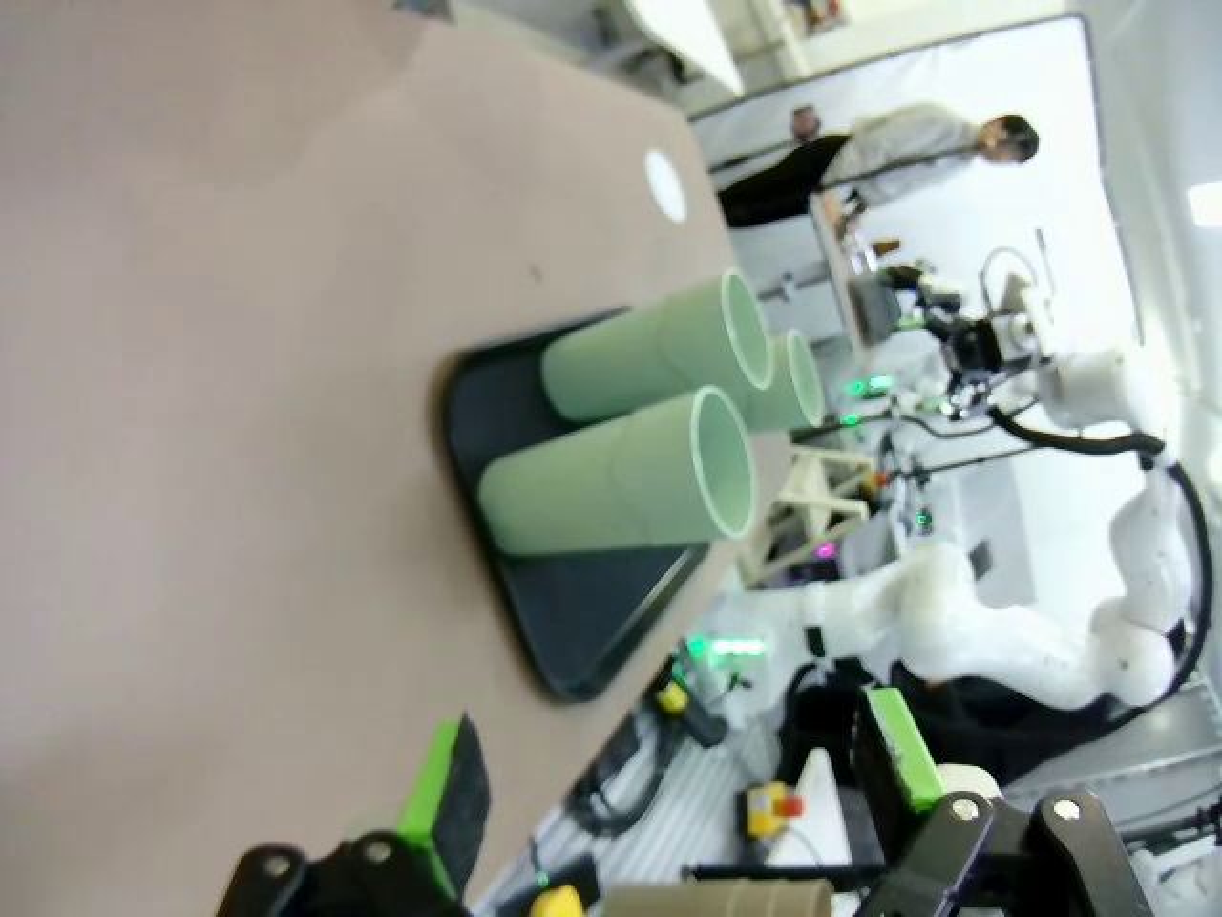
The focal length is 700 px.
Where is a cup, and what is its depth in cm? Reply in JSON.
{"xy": [659, 476], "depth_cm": 36.7}
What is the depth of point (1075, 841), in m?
0.072
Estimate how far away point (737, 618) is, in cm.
100.9
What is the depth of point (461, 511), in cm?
43.0
